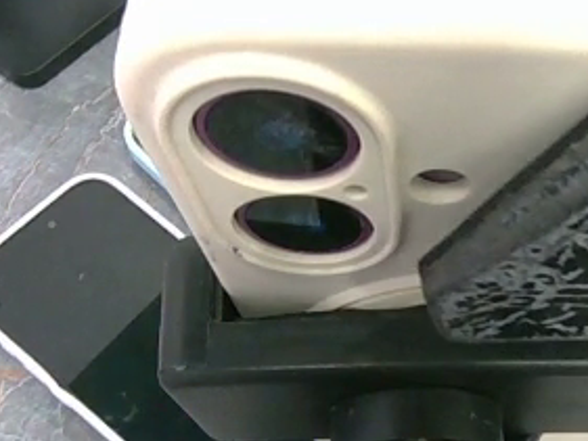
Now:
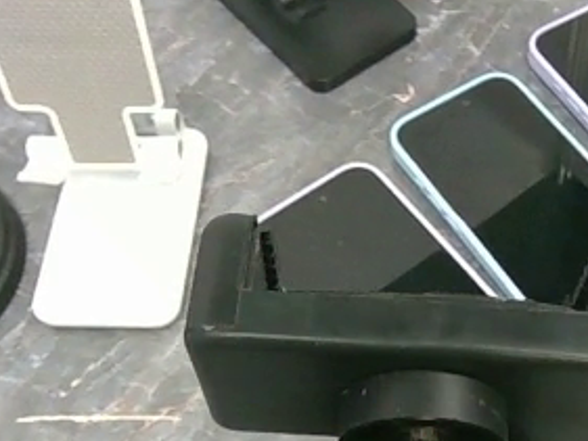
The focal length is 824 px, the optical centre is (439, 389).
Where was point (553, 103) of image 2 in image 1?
hidden
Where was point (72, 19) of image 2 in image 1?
out of view
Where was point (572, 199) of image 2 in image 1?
hidden
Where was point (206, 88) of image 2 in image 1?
out of view
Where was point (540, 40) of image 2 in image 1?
out of view
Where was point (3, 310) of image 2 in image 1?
out of view
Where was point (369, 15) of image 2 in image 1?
out of view
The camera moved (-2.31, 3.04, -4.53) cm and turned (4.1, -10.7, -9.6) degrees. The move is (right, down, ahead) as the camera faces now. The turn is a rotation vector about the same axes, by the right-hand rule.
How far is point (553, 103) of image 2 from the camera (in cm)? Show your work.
In image 1: hidden, so can't triangulate
Depth by eye ≈ 42.0 cm
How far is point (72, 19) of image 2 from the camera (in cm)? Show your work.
In image 1: out of view, so can't triangulate
Depth by eye ≈ 31.1 cm
